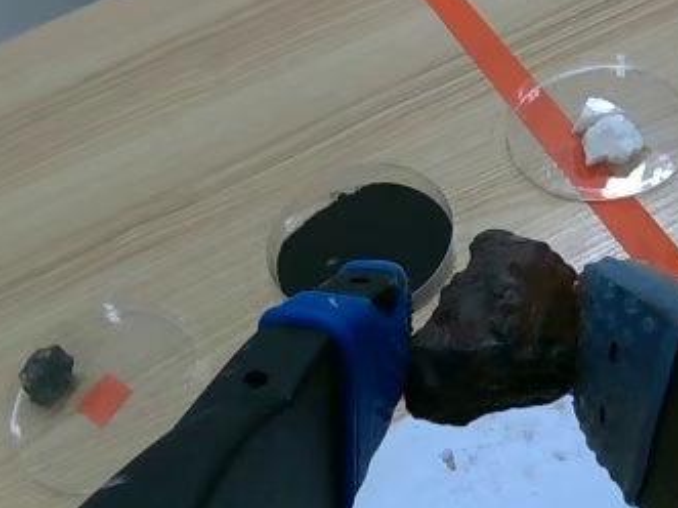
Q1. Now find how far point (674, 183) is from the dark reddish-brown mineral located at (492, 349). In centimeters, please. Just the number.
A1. 26.3

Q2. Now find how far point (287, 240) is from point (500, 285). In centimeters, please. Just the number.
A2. 26.2

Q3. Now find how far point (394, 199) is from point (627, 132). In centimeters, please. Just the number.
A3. 11.6

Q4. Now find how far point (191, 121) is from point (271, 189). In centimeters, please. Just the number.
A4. 8.1

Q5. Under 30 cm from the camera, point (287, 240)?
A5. Nope

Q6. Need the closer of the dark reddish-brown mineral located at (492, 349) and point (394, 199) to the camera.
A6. dark reddish-brown mineral located at (492, 349)

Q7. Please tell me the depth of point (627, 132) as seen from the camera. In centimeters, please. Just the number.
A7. 37.3

